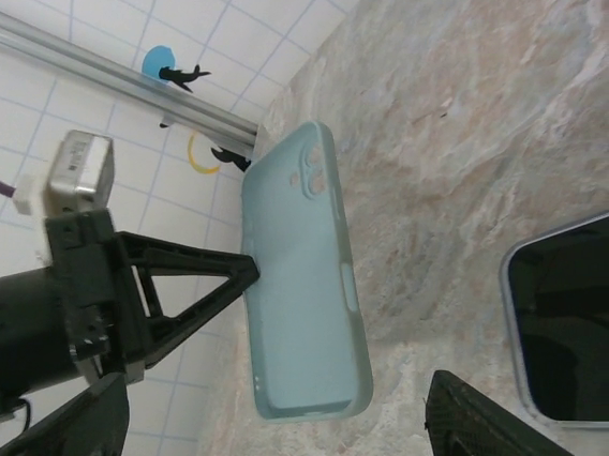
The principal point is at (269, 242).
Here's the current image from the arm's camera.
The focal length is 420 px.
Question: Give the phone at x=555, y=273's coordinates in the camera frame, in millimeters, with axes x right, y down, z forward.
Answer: (111, 12, 162)

